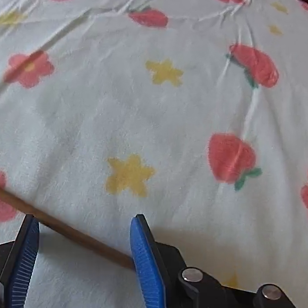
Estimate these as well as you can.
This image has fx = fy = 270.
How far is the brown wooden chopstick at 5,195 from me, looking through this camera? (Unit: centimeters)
The brown wooden chopstick at 5,195 sits about 12.1 cm away.
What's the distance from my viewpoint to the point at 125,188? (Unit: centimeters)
13.8 cm, roughly.
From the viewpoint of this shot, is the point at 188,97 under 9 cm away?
no
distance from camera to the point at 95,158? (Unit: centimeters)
The point at 95,158 sits about 14.2 cm away.
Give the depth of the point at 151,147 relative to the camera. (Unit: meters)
It's about 0.153 m away.
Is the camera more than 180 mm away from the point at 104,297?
no
